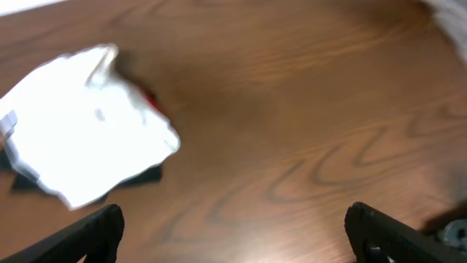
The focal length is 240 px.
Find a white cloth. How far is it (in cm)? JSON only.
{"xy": [93, 135], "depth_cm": 32.9}
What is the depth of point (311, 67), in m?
0.525
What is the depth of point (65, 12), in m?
0.538
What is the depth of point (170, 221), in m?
0.429
